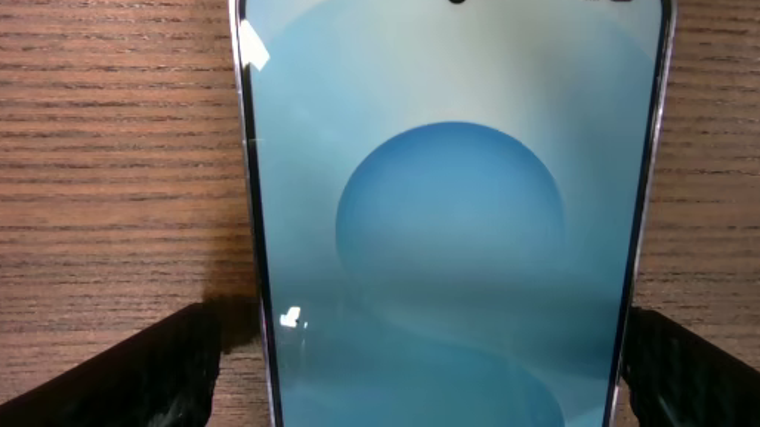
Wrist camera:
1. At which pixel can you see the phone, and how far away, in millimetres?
<450, 191>, 84 mm
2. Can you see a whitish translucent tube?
No
